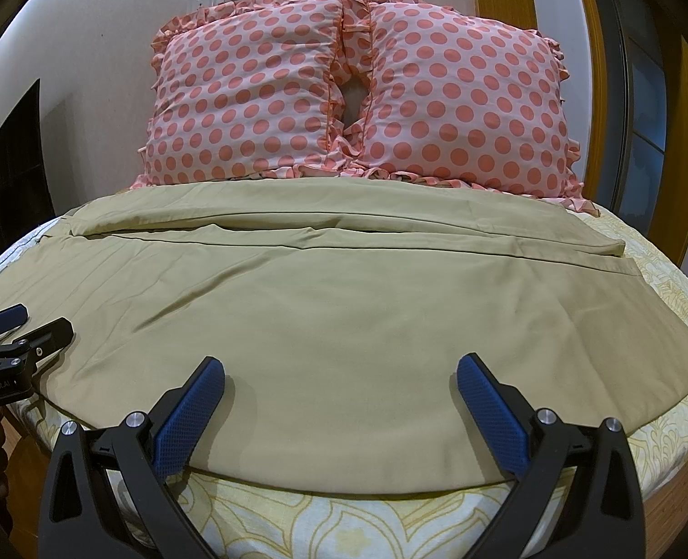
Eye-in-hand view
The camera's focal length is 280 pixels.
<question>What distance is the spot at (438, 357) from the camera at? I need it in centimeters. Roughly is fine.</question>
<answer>about 10 centimeters</answer>
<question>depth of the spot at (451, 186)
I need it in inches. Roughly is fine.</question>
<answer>about 14 inches</answer>
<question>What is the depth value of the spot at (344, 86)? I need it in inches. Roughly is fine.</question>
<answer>about 18 inches</answer>
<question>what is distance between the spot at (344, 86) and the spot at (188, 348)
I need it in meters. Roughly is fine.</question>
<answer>about 0.53 meters</answer>
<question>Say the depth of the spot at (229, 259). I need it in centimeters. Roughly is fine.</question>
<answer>about 17 centimeters</answer>
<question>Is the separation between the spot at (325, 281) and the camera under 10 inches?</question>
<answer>yes</answer>
